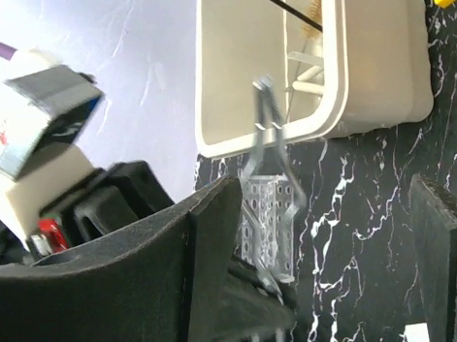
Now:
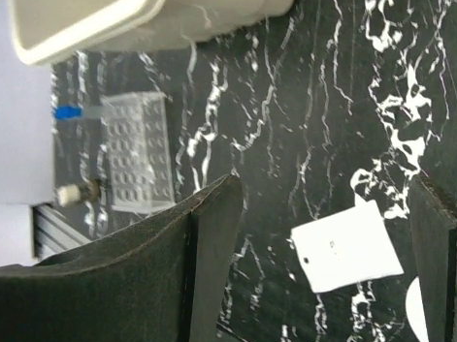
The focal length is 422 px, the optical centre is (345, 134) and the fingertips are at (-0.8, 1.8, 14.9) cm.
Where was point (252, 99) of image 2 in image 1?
[377, 195]
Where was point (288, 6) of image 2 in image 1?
[424, 118]
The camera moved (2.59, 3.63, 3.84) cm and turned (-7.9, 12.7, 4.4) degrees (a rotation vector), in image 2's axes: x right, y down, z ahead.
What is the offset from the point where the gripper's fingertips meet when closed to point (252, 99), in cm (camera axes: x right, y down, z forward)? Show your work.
In image 1: (377, 195)
Lens distortion: small
Without the rotation = (377, 195) rotated by (7.9, -12.7, -4.4) degrees = (285, 137)
Disparity in y = 137 - 99 = 38 px
Pixels from centre = 137 - 134 = 3 px
Depth = (focal length * move down - pixels from centre * move ahead) / disparity = (422 * 3.63 - 3 * 3.84) / 38 = (1531.86 - 11.52) / 38 = 1520.34 / 38 = 40.0 cm
Right of the camera = (x - centre x) * depth / focal length = (252 - 345) * 40.0 / 422 = -8.8 cm
Down from the camera = (y - centre y) * depth / focal length = (99 - 134) * 40.0 / 422 = -3.3 cm
From the fingertips = (right, down, depth) - fingertips = (-8.8, -3.3, 40.0) - (-0.8, 1.8, 14.9) = (-8.0, -5.1, 25.1) cm
Between the fingers? no
